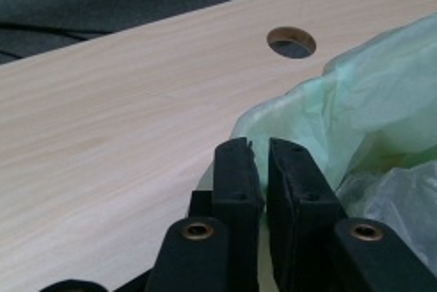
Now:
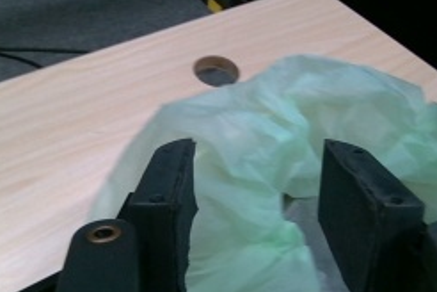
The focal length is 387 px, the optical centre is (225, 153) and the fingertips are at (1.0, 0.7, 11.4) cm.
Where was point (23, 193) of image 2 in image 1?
[92, 152]
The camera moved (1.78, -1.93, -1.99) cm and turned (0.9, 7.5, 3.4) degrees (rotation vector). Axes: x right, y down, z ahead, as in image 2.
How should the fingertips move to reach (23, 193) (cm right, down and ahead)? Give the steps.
In image 1: (92, 152)
Lens distortion: small
Without the rotation = (92, 152) rotated by (-0.9, -7.5, -3.4) degrees = (33, 168)
Disparity in y = 168 - 193 = -25 px
Pixels from centre = 168 - 153 = 15 px
Depth = (focal length * move down - pixels from centre * move ahead) / disparity = (387 * (-1.93) - 15 * (-1.99)) / (-25) = (-746.91 - (-29.85)) / (-25) = -717.06 / (-25) = 28.7 cm
Right of the camera = (x - centre x) * depth / focal length = (23 - 225) * 28.7 / 387 = -15.0 cm
Down from the camera = (y - centre y) * depth / focal length = (193 - 153) * 28.7 / 387 = 3.0 cm
From the fingertips = (right, down, depth) - fingertips = (-15.0, 3.0, 28.7) - (1.0, 0.7, 11.4) = (-16.0, 2.3, 17.3) cm
Between the fingers? no
